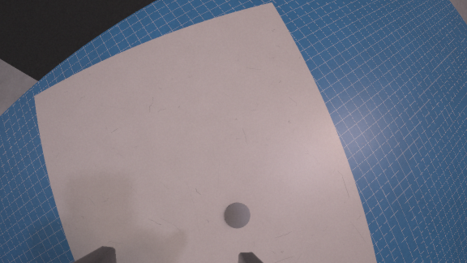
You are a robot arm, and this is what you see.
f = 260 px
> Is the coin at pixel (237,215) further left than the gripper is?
No.
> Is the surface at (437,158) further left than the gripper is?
No.
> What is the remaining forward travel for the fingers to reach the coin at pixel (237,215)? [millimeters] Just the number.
89
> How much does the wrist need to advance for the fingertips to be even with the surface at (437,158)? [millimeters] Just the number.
84
